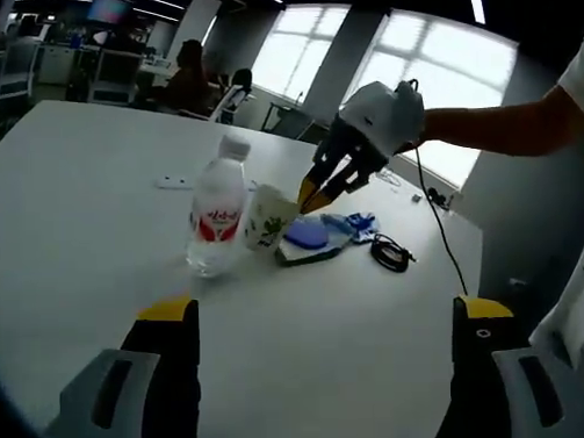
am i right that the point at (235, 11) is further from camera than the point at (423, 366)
yes
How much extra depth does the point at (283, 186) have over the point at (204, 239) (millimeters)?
412 millimeters
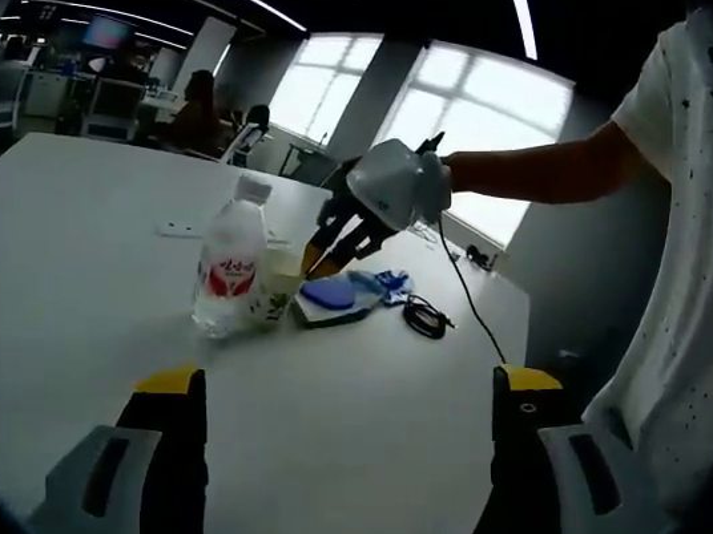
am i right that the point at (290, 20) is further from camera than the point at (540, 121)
yes
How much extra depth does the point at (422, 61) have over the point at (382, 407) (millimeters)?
2218 millimeters
